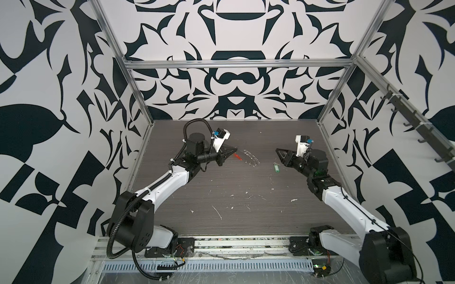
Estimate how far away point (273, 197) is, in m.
0.905
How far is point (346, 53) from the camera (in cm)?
94.6
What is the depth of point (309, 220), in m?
0.828
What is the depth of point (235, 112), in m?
1.240
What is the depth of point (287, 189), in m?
0.935
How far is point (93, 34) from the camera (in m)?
0.768
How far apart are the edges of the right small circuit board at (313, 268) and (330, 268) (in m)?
0.070
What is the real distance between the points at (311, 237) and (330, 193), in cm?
22.5
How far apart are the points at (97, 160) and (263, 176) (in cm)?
79.7
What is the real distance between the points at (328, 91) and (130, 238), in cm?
123.0
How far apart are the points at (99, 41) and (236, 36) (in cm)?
62.0
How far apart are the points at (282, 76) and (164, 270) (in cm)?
111.6
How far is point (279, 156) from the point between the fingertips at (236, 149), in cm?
19.3
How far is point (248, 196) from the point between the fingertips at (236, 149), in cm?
27.6
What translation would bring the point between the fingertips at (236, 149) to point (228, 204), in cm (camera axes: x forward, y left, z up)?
8.7, 3.6, -27.3
